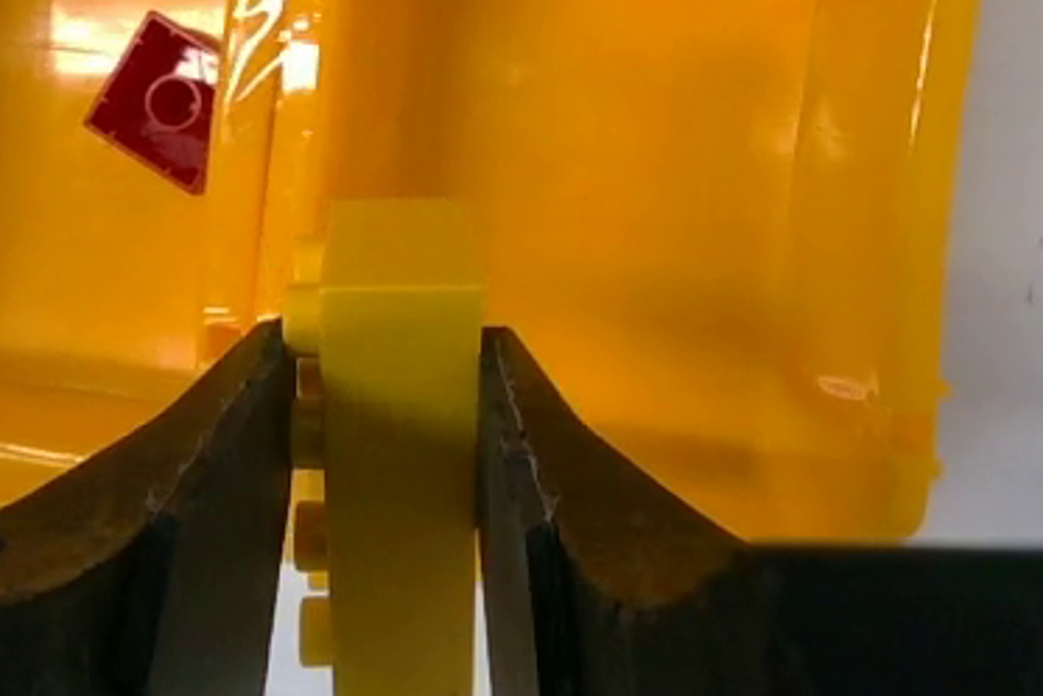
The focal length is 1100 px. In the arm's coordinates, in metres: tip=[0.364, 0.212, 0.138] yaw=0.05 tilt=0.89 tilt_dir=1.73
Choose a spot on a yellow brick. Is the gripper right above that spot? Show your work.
Yellow brick: pixel (404, 448)
Going straight down, the gripper lands at: (386, 354)
Gap right in the image ≈ 0.006 m
Gap up in the image ≈ -0.009 m
Image right, in the arm's axes = (cos(yaw), sin(yaw)) = (cos(0.05), sin(0.05)) = (0.999, 0.050)
Image up, in the arm's axes = (-sin(yaw), cos(yaw)) = (-0.050, 0.999)
Move = gap right · image right + gap up · image up = 0.006 · (0.999, 0.050) + (-0.009) · (-0.050, 0.999) = (0.006, -0.009) m
Target = tip + move = (0.364, 0.212) + (0.006, -0.009) = (0.370, 0.203) m
Length of the move = √(0.006² + (-0.009)²) = 0.011 m
Lined up (within 0.02 m)? 0.011 < 0.02, so yes
